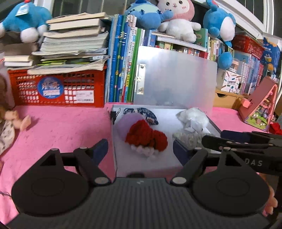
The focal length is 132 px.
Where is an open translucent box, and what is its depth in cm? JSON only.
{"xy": [158, 163], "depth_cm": 25.0}
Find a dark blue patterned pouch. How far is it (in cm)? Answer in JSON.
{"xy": [141, 113], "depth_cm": 34.6}
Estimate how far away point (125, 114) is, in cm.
31.5
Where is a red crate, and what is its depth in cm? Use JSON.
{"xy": [56, 88], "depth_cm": 35.9}
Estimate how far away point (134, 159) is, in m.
0.251
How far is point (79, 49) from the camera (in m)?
0.307
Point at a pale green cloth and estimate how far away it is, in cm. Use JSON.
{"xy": [187, 137], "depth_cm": 26.8}
